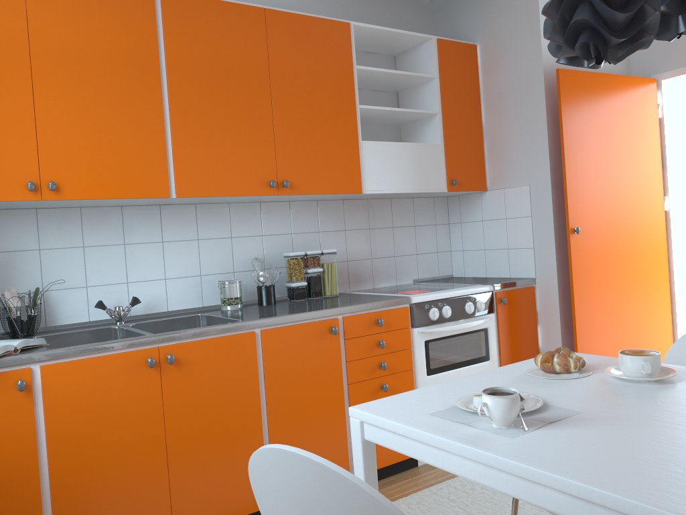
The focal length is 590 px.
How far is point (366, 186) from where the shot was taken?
10.6ft

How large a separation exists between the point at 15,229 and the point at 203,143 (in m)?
0.90

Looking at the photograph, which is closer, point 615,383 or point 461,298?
point 615,383

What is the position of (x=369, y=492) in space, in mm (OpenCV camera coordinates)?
(59, 321, 789)

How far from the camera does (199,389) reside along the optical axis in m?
2.35

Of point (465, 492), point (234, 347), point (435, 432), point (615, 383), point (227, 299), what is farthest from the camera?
point (227, 299)

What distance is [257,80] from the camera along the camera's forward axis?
2878mm

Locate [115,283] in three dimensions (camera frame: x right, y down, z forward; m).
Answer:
(-1.00, 0.15, 2.83)

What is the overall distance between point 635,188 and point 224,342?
266cm

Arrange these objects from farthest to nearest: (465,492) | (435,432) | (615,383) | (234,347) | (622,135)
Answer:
1. (622,135)
2. (465,492)
3. (234,347)
4. (615,383)
5. (435,432)

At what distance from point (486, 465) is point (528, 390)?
423mm

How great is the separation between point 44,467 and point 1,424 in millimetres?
215

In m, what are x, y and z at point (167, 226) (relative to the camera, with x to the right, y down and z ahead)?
(-0.79, -0.12, 2.98)

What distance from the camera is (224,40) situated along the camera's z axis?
2787 mm

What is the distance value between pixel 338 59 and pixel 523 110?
117 cm

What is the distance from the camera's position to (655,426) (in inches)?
44.8

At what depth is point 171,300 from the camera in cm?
298

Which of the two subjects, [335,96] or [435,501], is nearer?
[435,501]

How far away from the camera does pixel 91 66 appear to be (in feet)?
8.05

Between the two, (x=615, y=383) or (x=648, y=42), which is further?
(x=615, y=383)

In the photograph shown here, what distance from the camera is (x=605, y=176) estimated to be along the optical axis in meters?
3.44

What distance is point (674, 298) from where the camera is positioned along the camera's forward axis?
12.2 ft

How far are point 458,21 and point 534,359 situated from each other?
9.44 ft
